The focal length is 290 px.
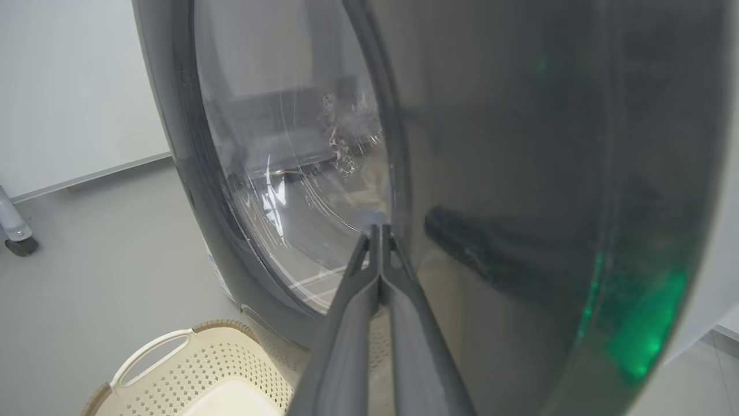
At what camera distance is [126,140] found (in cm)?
85.3

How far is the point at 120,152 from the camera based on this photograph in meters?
0.855

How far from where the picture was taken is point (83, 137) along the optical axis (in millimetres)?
795

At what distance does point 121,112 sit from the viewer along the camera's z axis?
80.4 cm

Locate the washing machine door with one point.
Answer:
[520,173]
